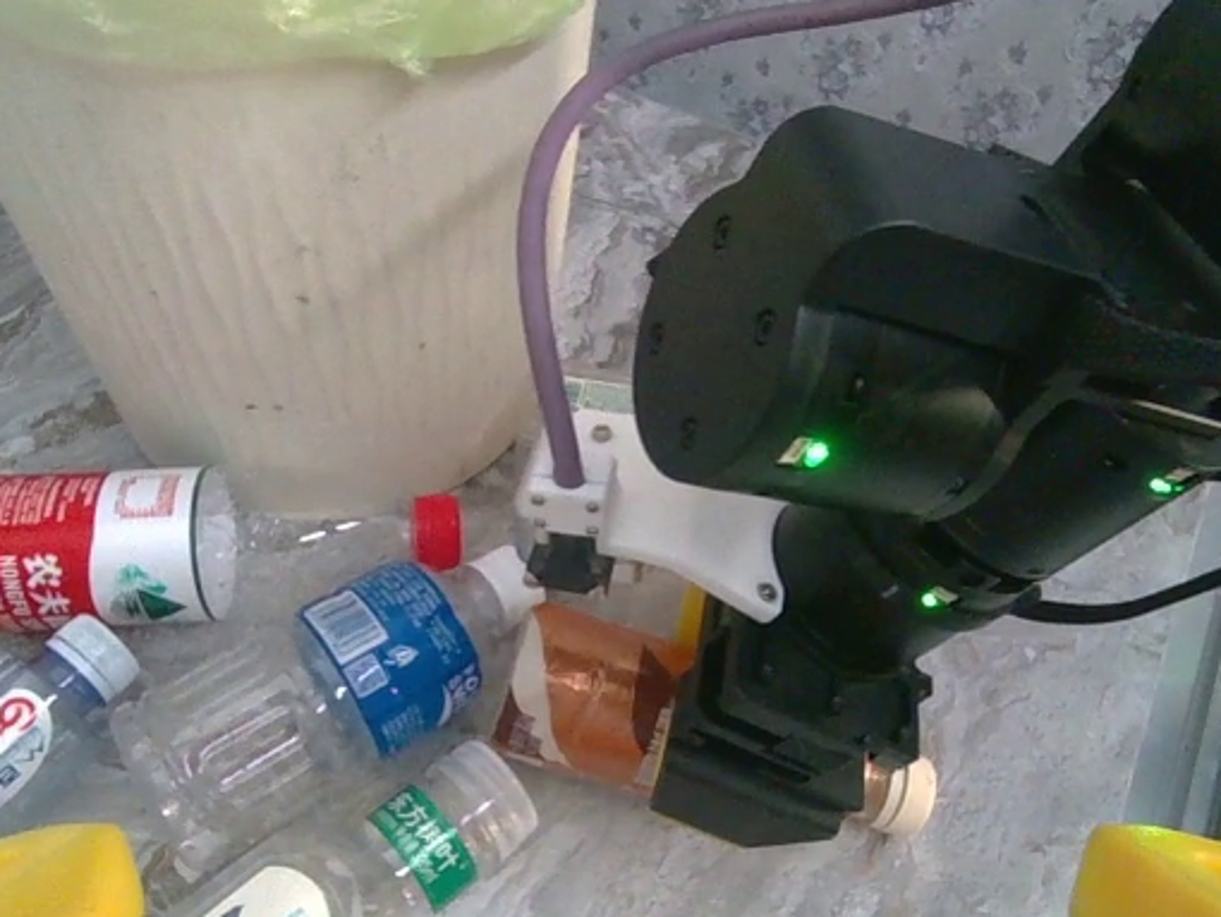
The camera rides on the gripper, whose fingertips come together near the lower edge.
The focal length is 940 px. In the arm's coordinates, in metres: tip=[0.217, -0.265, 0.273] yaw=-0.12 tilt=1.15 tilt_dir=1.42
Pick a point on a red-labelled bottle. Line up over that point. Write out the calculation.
Red-labelled bottle: at (77, 549)
Where the gripper would land: below the picture
Error right in the picture ≈ -0.185 m
Error up in the picture ≈ 0.185 m
Picture right, in the arm's axes = (cos(yaw), sin(yaw)) = (cos(-0.12), sin(-0.12)) = (0.993, -0.120)
Picture up, in the arm's axes = (-sin(yaw), cos(yaw)) = (0.120, 0.993)
Move = error right × picture right + error up × picture up = -0.185 × (0.993, -0.120) + 0.185 × (0.120, 0.993) = (-0.162, 0.206) m
Goal = tip + move = (0.217, -0.265) + (-0.162, 0.206) = (0.055, -0.059) m
Length of the move = √((-0.162)² + 0.206²) = 0.262 m
Already lined up (within 0.02 m)? 0.262 ≥ 0.02, so no
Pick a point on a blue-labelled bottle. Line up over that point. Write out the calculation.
Blue-labelled bottle: at (389, 662)
Where the gripper would land: below the picture
Error right in the picture ≈ -0.064 m
Error up in the picture ≈ 0.143 m
Picture right, in the arm's axes = (cos(yaw), sin(yaw)) = (cos(-0.12), sin(-0.12)) = (0.993, -0.120)
Picture up, in the arm's axes = (-sin(yaw), cos(yaw)) = (0.120, 0.993)
Move = error right × picture right + error up × picture up = -0.064 × (0.993, -0.120) + 0.143 × (0.120, 0.993) = (-0.046, 0.150) m
Goal = tip + move = (0.217, -0.265) + (-0.046, 0.150) = (0.171, -0.115) m
Length of the move = √((-0.046)² + 0.150²) = 0.157 m
Already lined up (within 0.02 m)? 0.157 ≥ 0.02, so no
